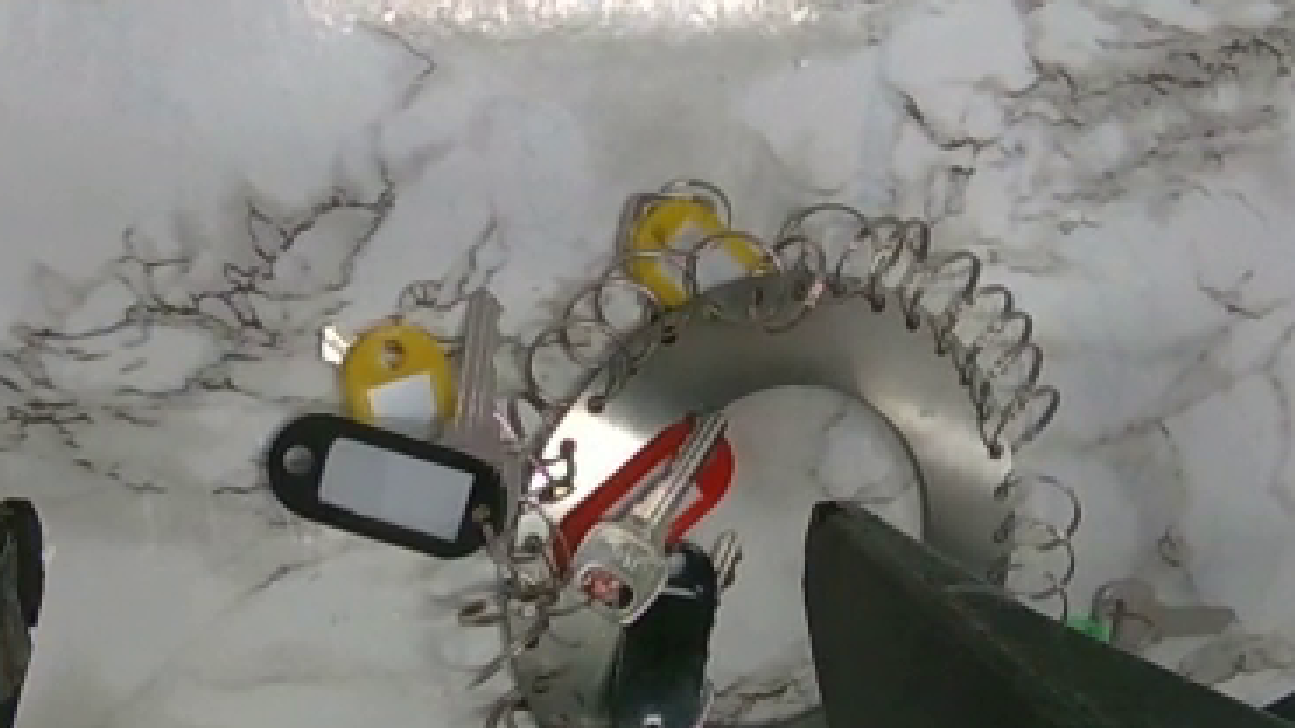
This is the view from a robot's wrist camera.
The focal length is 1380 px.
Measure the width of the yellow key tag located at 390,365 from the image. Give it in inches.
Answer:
about 1.0 inches
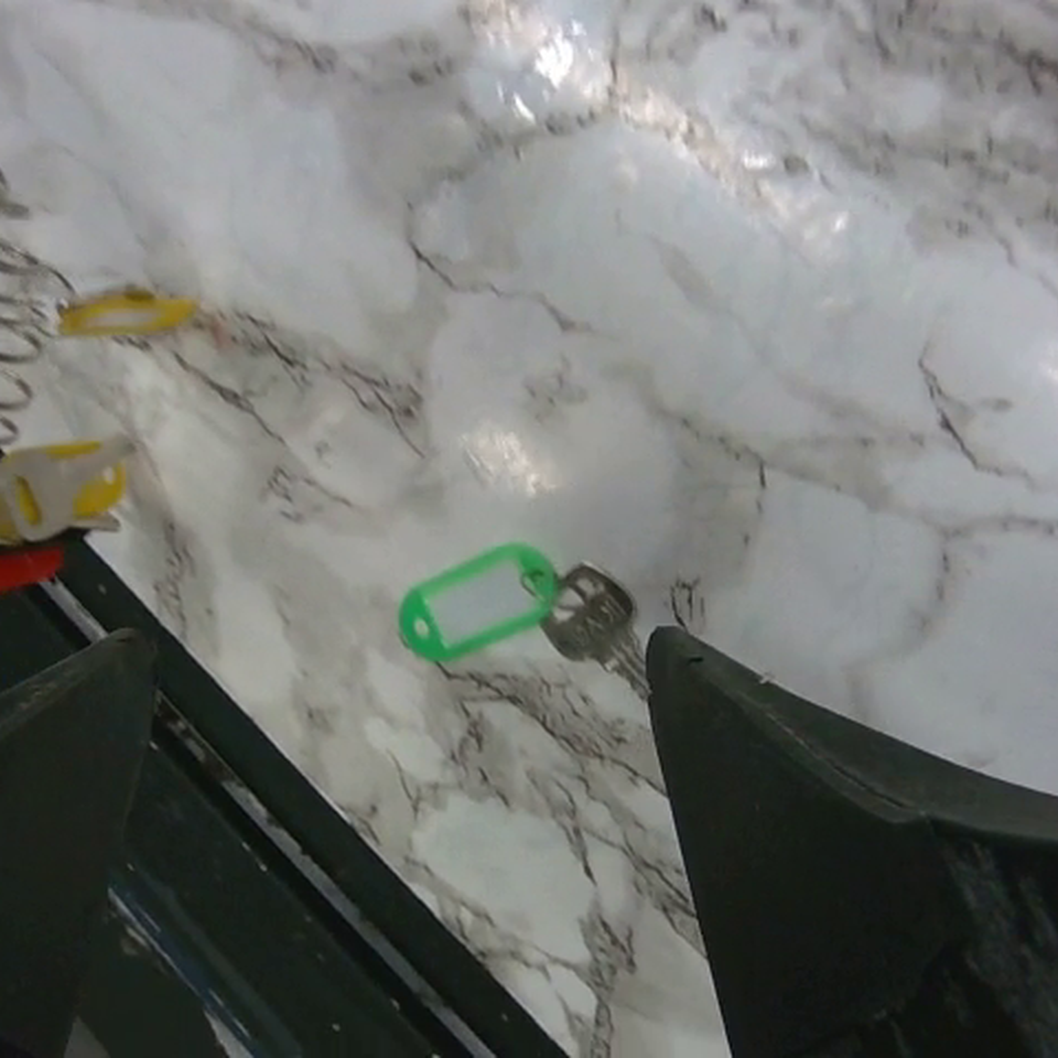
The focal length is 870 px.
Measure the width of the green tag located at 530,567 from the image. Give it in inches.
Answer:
about 0.9 inches
